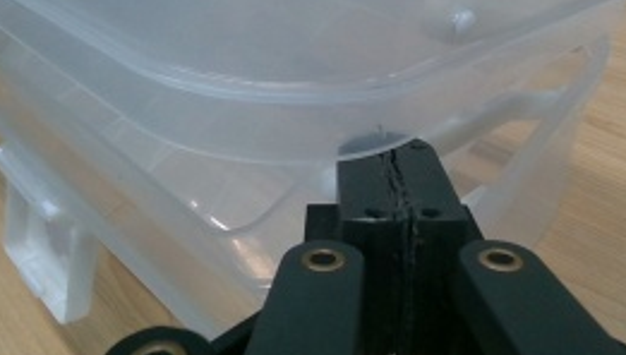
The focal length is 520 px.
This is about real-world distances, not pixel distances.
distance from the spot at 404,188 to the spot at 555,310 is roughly 3.6 cm
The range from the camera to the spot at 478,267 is 7.1 cm.
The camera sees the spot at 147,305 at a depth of 28.1 cm.
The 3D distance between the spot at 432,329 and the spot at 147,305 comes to 22.7 cm.
